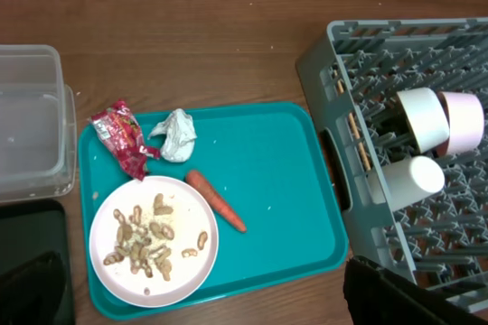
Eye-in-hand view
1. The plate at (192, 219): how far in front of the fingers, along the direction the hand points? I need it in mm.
About 301 mm.
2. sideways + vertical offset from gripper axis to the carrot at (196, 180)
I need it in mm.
The in-plane displacement from the gripper axis to the carrot at (196, 180) amounts to 16 mm to the left and 153 mm down.
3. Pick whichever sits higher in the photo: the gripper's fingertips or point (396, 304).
In the photo, the gripper's fingertips appear higher than point (396, 304).
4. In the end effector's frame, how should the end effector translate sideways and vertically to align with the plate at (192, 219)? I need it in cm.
To line the gripper up with the plate at (192, 219) in its own frame, it should move 2.3 cm to the left and 20.8 cm down.
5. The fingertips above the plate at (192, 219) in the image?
No.
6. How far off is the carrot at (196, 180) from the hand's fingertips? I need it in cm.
36.4 cm away.
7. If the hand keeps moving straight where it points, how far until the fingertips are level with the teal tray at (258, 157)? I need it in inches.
Something like 15.8 in.
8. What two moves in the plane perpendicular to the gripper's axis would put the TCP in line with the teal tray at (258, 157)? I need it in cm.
Go 9.0 cm to the right and 14.7 cm down.
